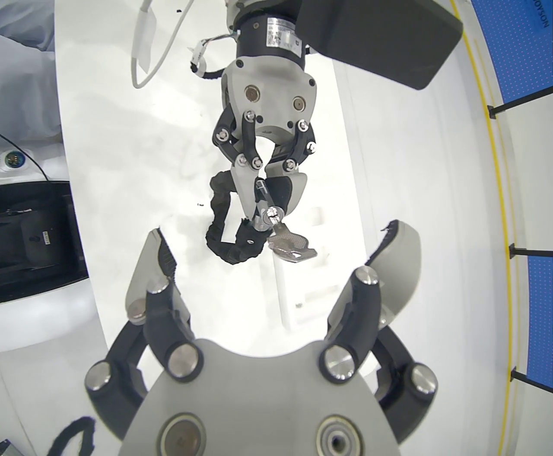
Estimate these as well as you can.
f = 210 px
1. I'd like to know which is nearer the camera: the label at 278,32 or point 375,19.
Point 375,19.
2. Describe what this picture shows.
A robot gripper in the foreground faces a second robot gripper that is holding a metal spoon-like utensil above a white table, with a black cloth-like strip beside it.
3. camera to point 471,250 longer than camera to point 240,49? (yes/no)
Yes.
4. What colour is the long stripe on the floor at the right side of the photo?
Yellow
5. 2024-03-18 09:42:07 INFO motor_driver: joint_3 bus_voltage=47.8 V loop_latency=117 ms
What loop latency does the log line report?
117 ms
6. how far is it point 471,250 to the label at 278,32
96.4 in.
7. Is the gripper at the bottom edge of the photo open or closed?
The gripper is open, with its two fingers spread wide apart.
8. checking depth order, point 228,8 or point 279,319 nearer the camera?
Point 228,8.
